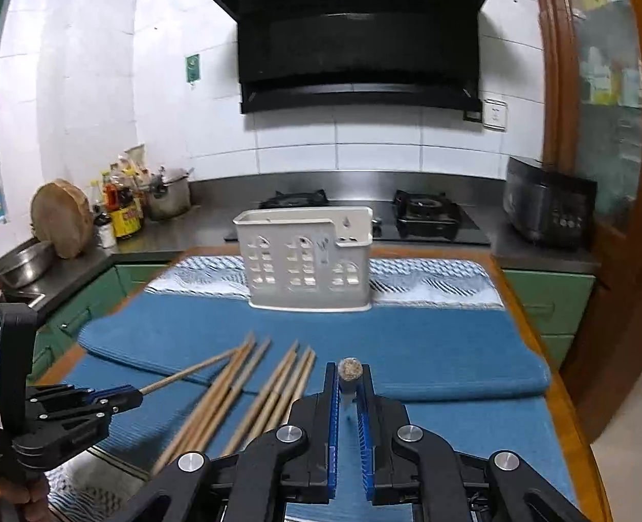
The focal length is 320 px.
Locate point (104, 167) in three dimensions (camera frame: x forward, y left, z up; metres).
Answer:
(1.107, 0.954, 0.438)

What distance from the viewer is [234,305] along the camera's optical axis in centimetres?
50.5

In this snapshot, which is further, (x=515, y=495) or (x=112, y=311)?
(x=112, y=311)

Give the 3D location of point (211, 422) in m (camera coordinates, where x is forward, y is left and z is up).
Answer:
(0.290, 0.121, -0.168)

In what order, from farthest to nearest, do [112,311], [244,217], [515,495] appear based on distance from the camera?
[112,311] > [244,217] > [515,495]

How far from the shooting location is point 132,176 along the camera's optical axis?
1091 mm

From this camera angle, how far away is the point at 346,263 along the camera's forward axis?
0.438 m

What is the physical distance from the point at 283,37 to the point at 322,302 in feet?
3.343

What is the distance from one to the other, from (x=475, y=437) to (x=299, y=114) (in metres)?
1.200

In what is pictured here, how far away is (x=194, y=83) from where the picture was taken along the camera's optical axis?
1.146 m

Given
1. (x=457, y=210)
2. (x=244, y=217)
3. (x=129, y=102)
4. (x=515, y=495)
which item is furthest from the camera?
(x=129, y=102)

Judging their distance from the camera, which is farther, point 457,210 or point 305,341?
point 457,210

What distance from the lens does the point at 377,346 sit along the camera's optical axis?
0.388 m

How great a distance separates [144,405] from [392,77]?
1.171 metres

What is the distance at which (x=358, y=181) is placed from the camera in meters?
1.199

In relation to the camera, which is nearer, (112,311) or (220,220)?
(112,311)

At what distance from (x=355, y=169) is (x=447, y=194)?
1.228 ft

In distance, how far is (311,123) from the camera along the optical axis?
1.158 meters

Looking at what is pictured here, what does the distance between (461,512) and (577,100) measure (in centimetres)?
130.4

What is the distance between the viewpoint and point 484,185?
1.104m

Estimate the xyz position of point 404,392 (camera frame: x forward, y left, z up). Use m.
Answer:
(0.307, -0.089, -0.139)

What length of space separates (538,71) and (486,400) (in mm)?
1297

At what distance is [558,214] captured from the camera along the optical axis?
2.214ft
